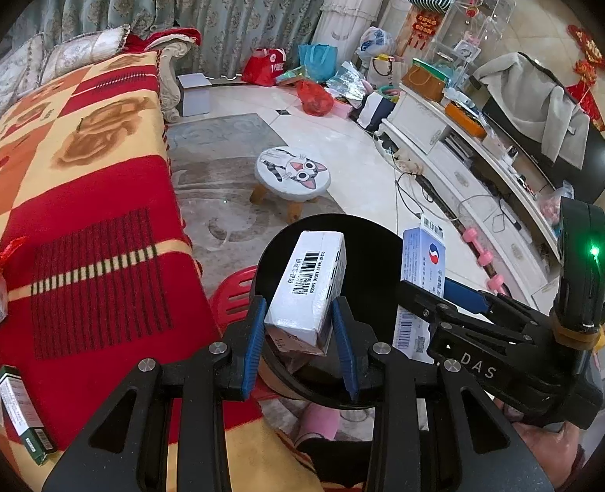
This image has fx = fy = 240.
Find the real distance, not the image one, between pixel (309, 452) and the black bin at (364, 241).
Answer:
44 cm
what is distance of the black bin at (364, 241) to the camera
Answer:
28 cm
From where this photo was taken, how far away is pixel (354, 59)?
Answer:
157 cm
how far away is pixel (233, 55) from pixel (132, 163)
Answer:
200 cm
Estimate the camera's range to pixel (377, 161).
Answer:
136 cm
